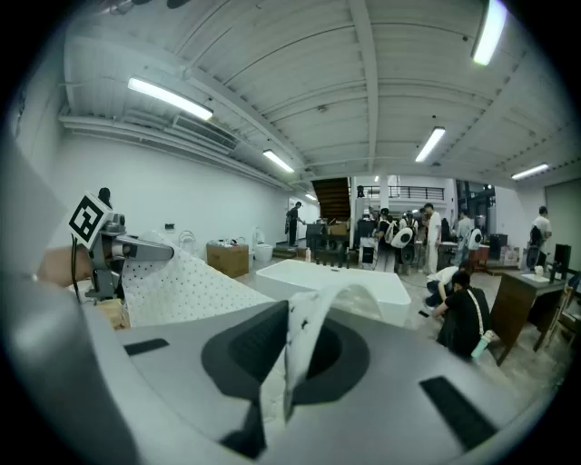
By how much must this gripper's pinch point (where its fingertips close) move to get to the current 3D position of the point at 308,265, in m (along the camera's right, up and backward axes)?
(0.238, -0.397, -1.759)

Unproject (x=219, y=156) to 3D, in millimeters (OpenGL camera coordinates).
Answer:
(-1581, 1677, -2574)

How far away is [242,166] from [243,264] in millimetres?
2425

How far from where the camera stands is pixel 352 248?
13.549 ft

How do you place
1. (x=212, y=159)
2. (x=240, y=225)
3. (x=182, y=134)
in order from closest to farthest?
(x=182, y=134) → (x=212, y=159) → (x=240, y=225)

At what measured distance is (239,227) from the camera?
383.2 cm

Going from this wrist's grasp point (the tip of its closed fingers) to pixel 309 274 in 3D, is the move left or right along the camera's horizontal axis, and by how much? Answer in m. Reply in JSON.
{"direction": "right", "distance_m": 0.230}

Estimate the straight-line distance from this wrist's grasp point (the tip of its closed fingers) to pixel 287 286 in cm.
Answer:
126.1

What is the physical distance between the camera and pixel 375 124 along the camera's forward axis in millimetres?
1650

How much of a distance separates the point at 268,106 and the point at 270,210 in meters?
3.58

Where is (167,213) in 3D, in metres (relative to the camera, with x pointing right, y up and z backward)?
(-2.484, 0.389, -2.186)

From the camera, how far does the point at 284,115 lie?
1.90 metres

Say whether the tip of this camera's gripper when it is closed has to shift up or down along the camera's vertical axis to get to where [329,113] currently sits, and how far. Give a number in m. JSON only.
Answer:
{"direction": "up", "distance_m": 2.008}

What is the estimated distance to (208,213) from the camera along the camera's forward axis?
300.1cm

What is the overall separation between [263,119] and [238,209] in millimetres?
2471

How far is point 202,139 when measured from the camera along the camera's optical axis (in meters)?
2.09

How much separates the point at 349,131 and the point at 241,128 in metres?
2.06

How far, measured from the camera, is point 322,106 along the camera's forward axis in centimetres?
162.8

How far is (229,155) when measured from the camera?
318.4 cm

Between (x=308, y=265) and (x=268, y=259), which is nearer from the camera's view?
(x=308, y=265)

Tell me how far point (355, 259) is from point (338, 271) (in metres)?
2.58

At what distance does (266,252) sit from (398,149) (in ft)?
14.66

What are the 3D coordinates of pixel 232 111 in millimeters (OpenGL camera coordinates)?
(-951, 1981, -1690)

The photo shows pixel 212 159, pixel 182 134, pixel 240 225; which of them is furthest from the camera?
pixel 240 225

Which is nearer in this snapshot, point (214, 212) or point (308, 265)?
point (308, 265)

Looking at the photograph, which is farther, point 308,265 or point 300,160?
point 300,160

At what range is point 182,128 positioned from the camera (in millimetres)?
1652
